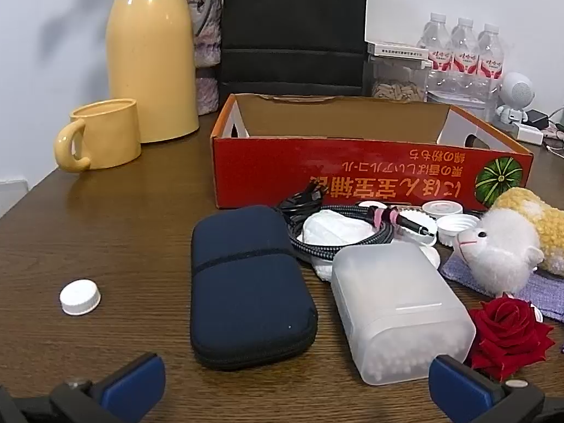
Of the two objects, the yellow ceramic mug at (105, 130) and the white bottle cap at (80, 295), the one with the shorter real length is the white bottle cap.
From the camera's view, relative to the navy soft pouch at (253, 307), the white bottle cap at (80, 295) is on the left.
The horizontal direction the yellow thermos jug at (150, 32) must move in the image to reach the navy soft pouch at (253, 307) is right.
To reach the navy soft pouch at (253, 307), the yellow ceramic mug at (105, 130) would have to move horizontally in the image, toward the right.
